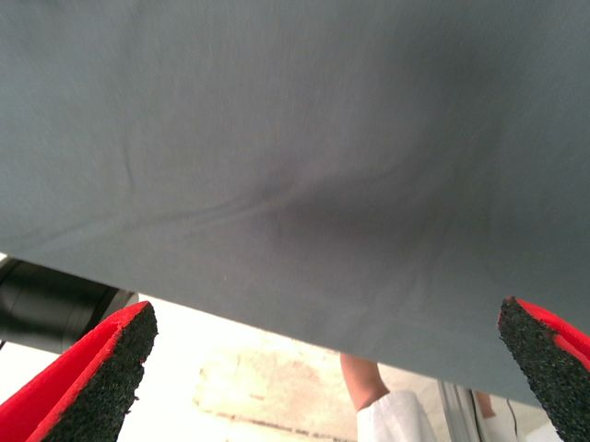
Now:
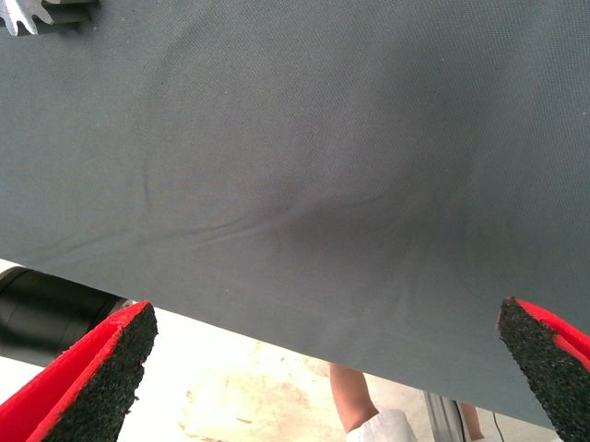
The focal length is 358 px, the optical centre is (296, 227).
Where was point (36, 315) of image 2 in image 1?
[39, 301]
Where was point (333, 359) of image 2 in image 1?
[341, 349]
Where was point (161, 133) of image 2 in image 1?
[139, 103]
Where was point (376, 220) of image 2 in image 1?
[389, 198]
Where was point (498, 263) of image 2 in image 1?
[527, 245]
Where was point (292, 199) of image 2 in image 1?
[292, 176]
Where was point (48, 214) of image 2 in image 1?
[24, 198]
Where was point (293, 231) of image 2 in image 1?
[295, 212]
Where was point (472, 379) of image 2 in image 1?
[492, 369]
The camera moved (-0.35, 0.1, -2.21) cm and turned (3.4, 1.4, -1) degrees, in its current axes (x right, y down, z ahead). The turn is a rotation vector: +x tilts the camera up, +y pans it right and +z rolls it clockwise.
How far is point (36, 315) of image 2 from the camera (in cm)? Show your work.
In image 1: (39, 301)
Lens distortion: small
Corrected for the turn = (39, 301) rotated by (-3.4, -1.4, 1) degrees = (20, 320)
Shift in x = 20 - 36 = -16 px
Pixels from centre = 20 - 296 = -276 px
Depth = (focal length * move right - pixels from centre * move ahead) / shift = (358 * (-0.35) - (-276) * (-2.21)) / (-16) = (-125.3 - 609.96) / (-16) = -735.26 / (-16) = 46.0 cm
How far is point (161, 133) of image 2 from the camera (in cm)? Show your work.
In image 1: (139, 103)
Lens distortion: small
Corrected for the turn = (139, 103) rotated by (-3.4, -1.4, 1) degrees = (134, 122)
Shift in x = 134 - 161 = -27 px
Pixels from centre = 134 - 296 = -162 px
Depth = (focal length * move right - pixels from centre * move ahead) / shift = (358 * (-0.35) - (-162) * (-2.21)) / (-27) = (-125.3 - 358.02) / (-27) = -483.32 / (-27) = 17.9 cm
